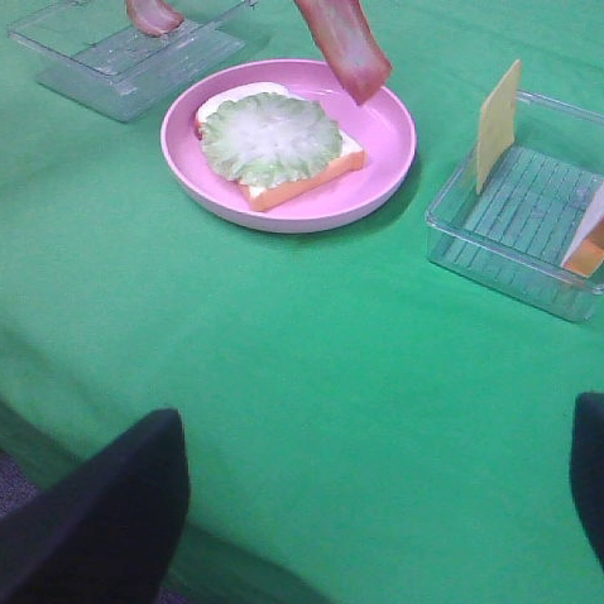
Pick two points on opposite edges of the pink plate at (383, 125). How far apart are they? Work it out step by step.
True size: about 19.9 cm
Edges: (162, 145), (415, 145)
Apparent size = 415 - 162 = 253 px
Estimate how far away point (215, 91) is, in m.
0.56
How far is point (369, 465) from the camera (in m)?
0.37
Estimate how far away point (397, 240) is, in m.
0.48
